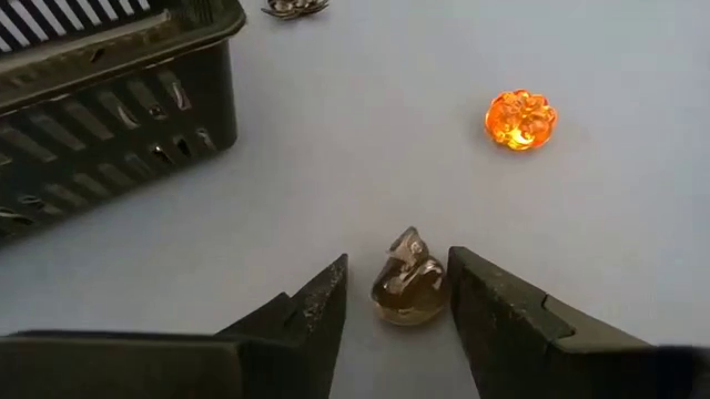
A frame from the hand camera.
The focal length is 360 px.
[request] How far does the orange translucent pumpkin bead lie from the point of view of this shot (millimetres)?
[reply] 120 millimetres
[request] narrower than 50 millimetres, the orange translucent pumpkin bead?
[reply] Yes
